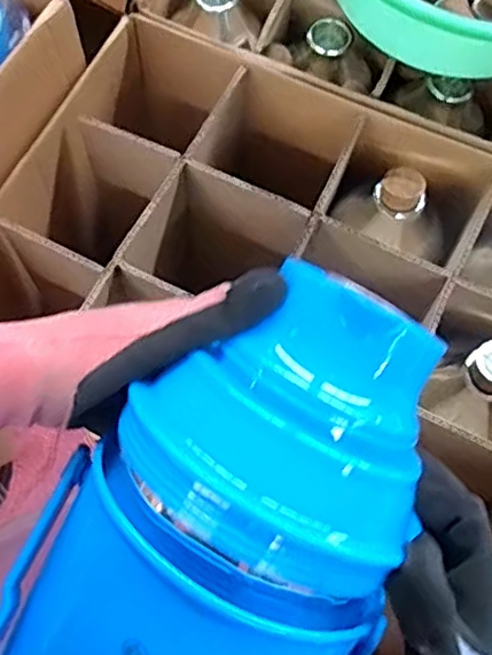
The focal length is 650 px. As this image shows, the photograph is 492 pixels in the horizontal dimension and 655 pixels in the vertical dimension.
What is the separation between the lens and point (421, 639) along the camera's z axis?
260mm

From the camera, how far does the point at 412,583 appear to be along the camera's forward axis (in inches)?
10.21

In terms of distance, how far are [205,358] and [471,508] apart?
14.5 cm

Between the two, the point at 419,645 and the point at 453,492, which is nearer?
the point at 419,645

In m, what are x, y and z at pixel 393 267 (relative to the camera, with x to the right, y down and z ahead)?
(0.143, -0.058, 0.634)

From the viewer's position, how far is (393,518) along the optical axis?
0.270 metres

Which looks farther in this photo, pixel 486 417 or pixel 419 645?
pixel 486 417

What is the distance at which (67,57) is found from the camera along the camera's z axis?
678mm

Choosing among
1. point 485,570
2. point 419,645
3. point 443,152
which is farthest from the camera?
point 443,152

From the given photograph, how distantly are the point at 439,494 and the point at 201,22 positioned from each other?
677 millimetres

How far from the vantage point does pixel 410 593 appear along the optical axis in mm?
261

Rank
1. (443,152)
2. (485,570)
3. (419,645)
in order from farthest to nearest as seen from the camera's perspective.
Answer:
1. (443,152)
2. (485,570)
3. (419,645)

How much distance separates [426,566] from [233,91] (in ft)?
1.857

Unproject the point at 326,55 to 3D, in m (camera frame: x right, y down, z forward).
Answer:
(0.091, -0.311, 0.752)

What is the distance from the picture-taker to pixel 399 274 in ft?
2.084

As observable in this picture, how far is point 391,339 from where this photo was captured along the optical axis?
274 millimetres

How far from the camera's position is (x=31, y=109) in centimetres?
65.4

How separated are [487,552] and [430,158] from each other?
1.648 ft

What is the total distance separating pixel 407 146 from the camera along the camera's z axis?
27.57 inches

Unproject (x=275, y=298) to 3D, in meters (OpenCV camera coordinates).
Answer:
(0.012, -0.012, 0.269)

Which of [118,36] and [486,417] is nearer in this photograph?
[486,417]

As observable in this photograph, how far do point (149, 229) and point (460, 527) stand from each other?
0.437 metres

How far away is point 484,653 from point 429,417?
0.314 metres
